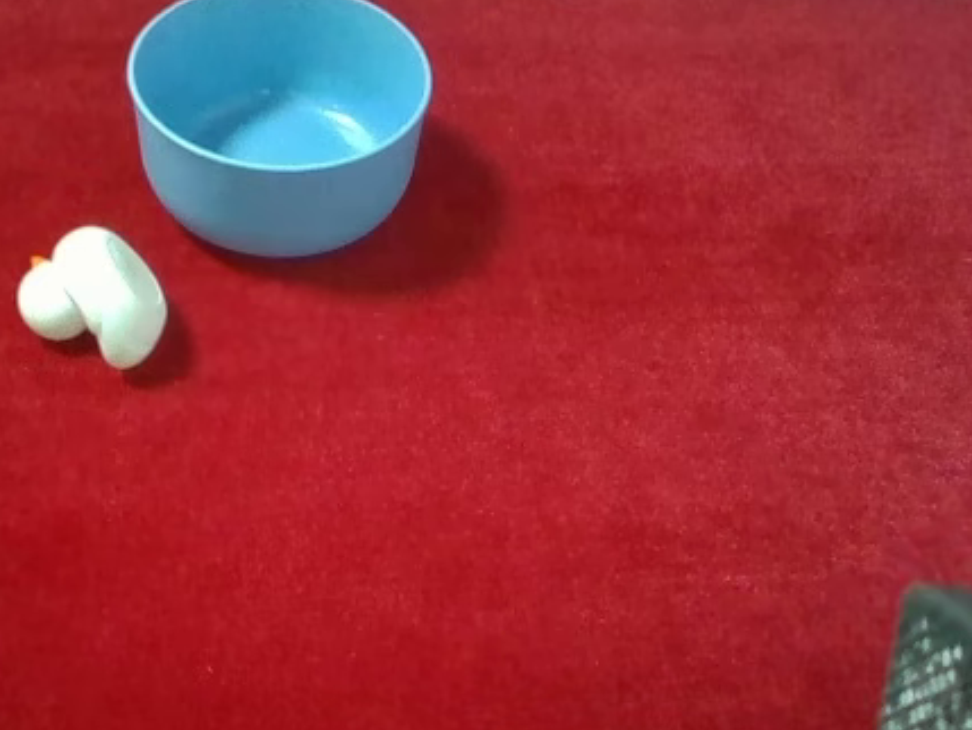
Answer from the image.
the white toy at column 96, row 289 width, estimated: 0.037 m
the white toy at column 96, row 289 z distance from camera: 0.470 m
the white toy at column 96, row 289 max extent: 0.055 m
